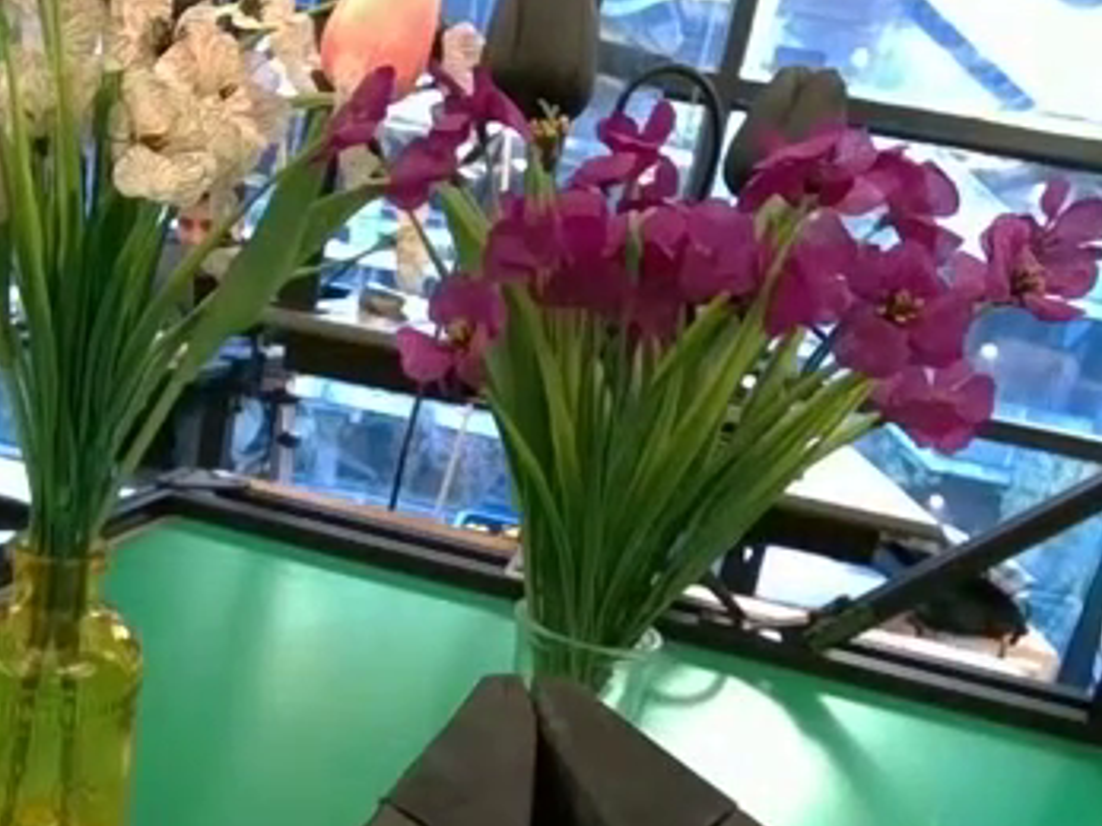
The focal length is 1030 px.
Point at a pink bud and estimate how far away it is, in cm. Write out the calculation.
Location: (385, 23)
Endpoints: (322, 31), (436, 31)
Size in the image = 436 − 322 = 114 px
Physical size ≈ 3.5 cm
Distance = focal length × physical size / size in the image = 1030 × 3.5 / 114 = 31.6 cm
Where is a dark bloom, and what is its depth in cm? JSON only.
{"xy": [544, 30], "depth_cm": 29.9}
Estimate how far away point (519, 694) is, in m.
0.100
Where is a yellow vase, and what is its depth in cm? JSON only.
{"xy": [39, 729], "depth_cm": 33.8}
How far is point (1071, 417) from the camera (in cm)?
323.5
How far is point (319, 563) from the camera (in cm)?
77.9
